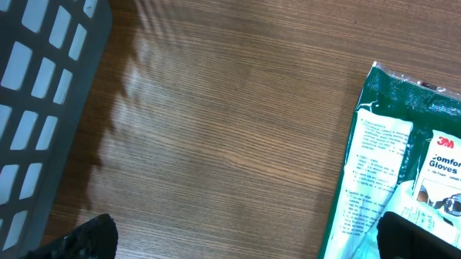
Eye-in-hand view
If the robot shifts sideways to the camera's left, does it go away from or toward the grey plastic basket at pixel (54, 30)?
toward
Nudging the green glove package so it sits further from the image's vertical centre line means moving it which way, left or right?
right
